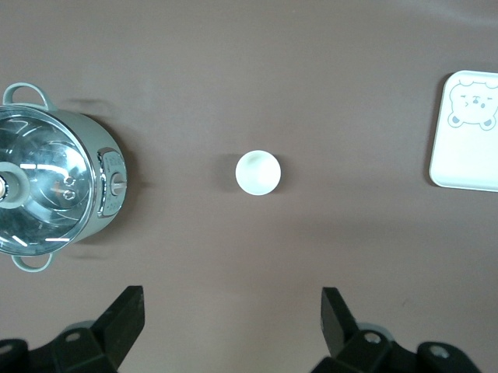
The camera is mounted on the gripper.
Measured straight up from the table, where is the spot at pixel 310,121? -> about 0.000 metres
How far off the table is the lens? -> about 0.600 metres
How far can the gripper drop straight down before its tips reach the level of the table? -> about 0.446 metres
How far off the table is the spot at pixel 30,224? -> about 0.117 metres
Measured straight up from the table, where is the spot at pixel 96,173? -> about 0.126 metres
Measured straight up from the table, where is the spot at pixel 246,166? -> about 0.073 metres
